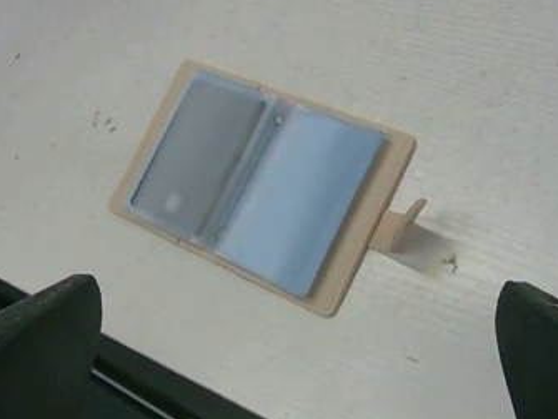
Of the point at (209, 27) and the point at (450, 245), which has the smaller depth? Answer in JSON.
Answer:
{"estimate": "point at (450, 245)"}
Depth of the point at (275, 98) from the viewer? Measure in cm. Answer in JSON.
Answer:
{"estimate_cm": 37.9}
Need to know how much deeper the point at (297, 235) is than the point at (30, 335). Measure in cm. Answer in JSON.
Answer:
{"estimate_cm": 23.2}
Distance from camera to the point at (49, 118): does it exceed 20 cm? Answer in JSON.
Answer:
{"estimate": true}
